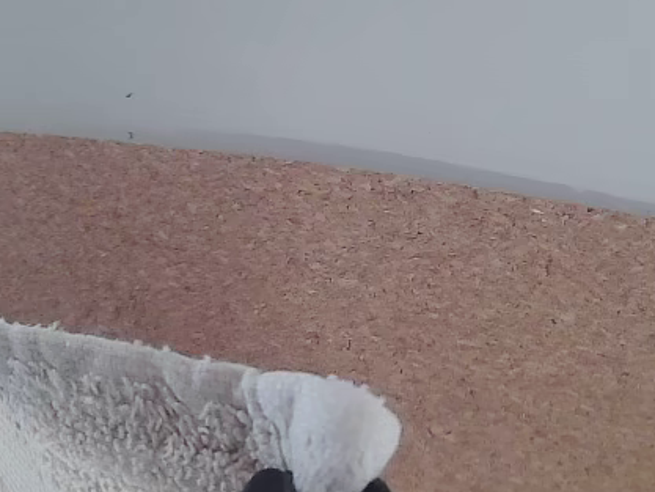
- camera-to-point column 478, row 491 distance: 17.0 cm
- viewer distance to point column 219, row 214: 19.3 cm
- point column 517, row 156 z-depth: 18.4 cm
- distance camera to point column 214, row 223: 19.3 cm
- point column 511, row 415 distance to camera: 17.1 cm
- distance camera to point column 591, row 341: 17.0 cm
